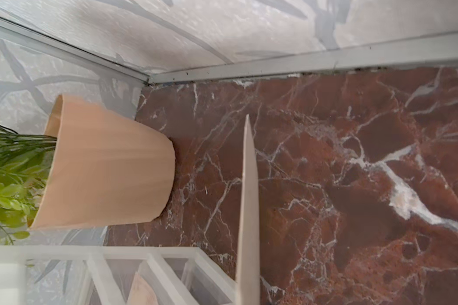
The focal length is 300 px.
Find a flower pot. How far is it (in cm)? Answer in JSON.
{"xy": [112, 172], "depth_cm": 43.2}
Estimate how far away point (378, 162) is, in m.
0.25
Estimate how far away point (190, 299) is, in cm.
29.4
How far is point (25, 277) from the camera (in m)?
0.26
